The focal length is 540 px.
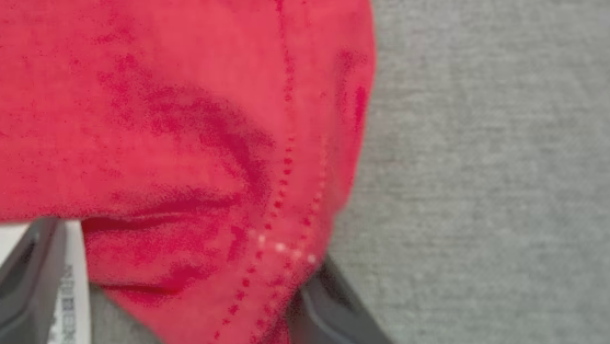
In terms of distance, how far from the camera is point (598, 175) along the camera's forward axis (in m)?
0.120

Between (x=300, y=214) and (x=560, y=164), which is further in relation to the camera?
(x=560, y=164)

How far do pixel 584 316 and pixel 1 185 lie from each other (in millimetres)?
112

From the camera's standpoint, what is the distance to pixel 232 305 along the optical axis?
0.297 ft

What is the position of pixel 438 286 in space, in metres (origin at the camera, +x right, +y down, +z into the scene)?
(0.024, 0.021, 0.105)

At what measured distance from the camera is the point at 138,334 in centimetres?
10.0

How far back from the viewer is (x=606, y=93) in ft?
0.437

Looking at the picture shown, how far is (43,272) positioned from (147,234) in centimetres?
2.4

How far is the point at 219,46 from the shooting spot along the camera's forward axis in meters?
0.105

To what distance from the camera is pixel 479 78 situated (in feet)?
0.439

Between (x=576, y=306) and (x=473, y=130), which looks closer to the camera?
(x=576, y=306)

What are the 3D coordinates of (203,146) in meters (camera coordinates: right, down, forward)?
(-0.019, -0.005, 0.101)

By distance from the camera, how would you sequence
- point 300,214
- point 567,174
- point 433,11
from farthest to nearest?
point 433,11, point 567,174, point 300,214

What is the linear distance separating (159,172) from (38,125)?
3.0 cm

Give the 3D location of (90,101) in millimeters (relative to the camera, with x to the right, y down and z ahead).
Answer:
(-44, -15, 105)

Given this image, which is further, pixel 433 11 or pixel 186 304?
pixel 433 11

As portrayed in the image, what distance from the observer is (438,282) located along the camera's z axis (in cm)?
10.6

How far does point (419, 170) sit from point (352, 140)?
1.8 cm

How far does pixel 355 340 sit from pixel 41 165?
0.069 meters

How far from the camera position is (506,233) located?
0.366 ft

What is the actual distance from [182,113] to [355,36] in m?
0.037

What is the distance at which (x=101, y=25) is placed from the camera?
0.359ft

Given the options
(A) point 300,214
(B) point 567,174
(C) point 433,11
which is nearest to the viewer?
(A) point 300,214
